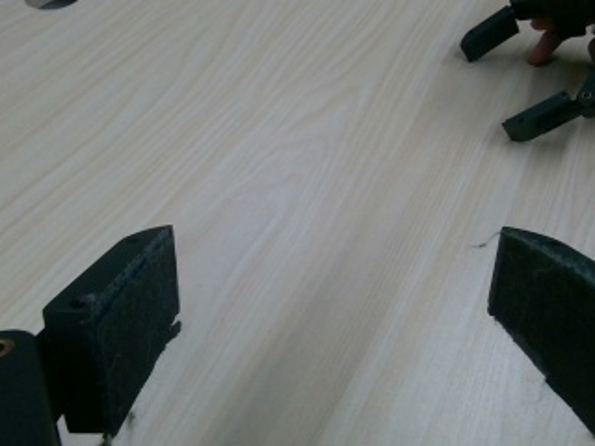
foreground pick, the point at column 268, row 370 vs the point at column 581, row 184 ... the point at column 268, row 370
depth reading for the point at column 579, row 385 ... 7.2 centimeters
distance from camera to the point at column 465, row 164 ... 26.9 centimeters
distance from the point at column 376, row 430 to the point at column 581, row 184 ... 20.8 centimeters
